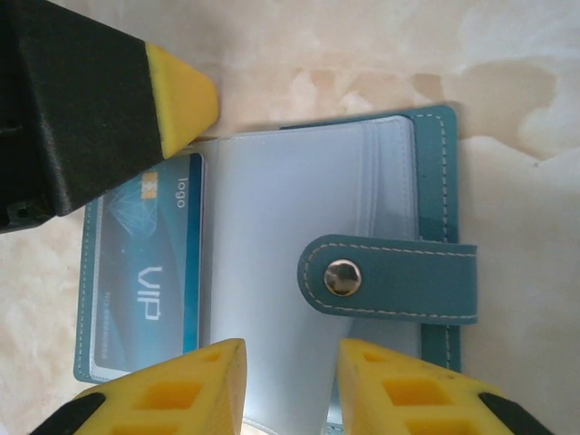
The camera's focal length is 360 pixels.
sensor-to-spot at pixel 77,70 distance ... 9.8 centimeters.
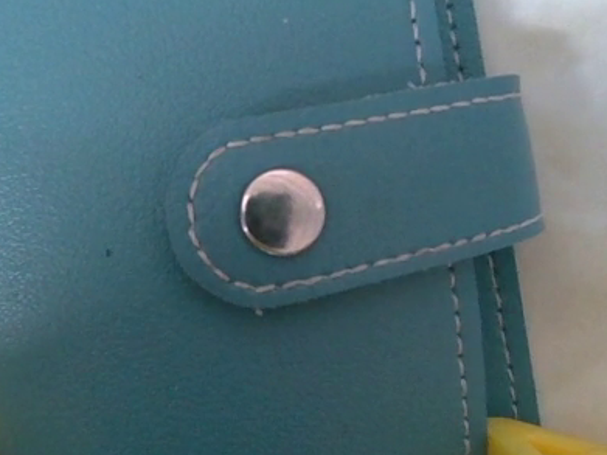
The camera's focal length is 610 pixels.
sensor-to-spot at pixel 424,152 distance ... 7.3 centimeters.
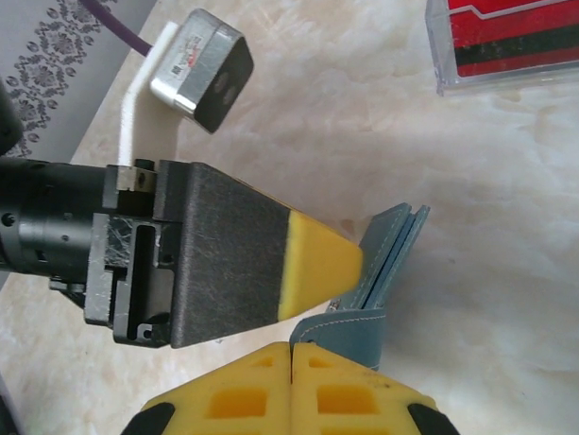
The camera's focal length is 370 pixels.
sensor-to-spot at pixel 337,358 distance ... 8.0 centimeters.
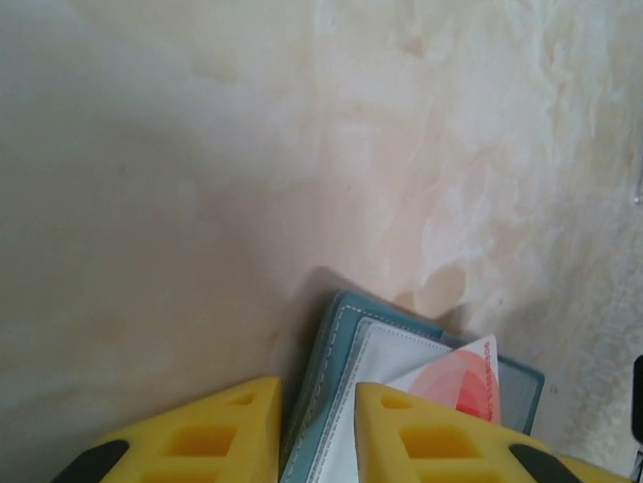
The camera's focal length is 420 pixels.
sensor-to-spot at pixel 529,96 distance ... 15.5 centimeters.
